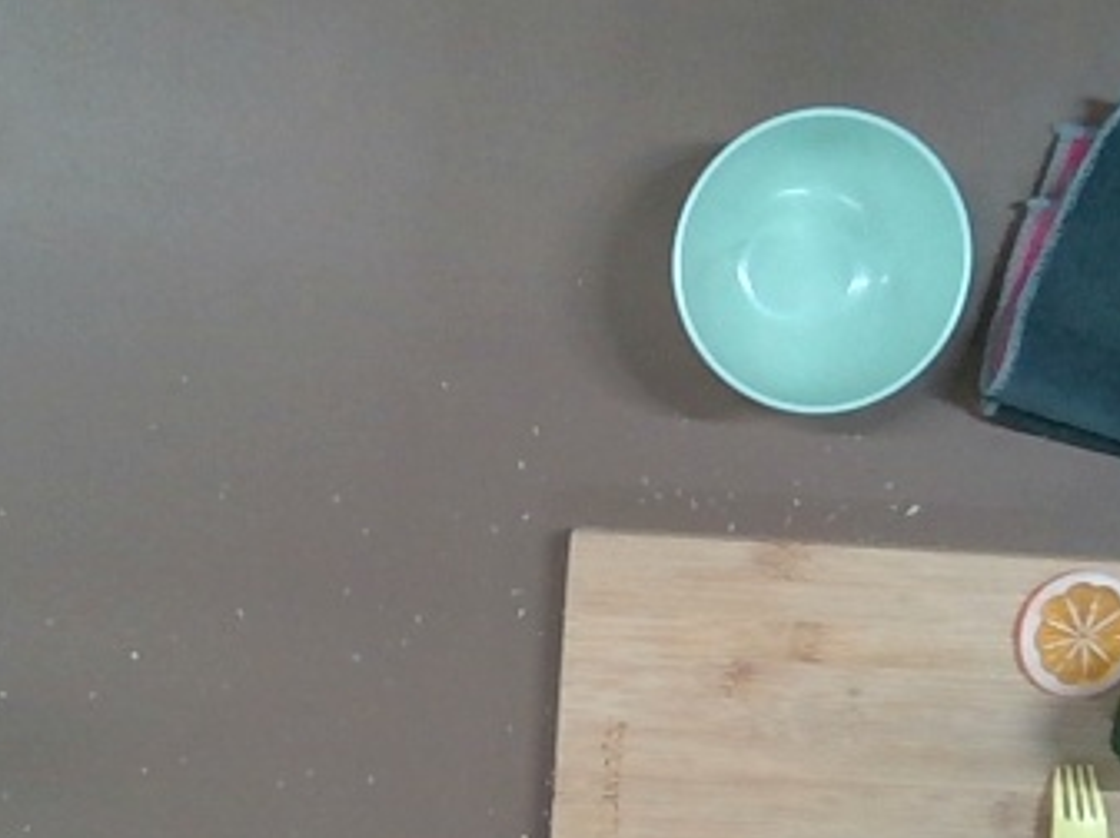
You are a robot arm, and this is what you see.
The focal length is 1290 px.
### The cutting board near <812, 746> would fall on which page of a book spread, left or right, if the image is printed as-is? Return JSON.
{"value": "right"}

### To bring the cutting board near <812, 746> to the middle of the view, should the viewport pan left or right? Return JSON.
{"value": "right"}

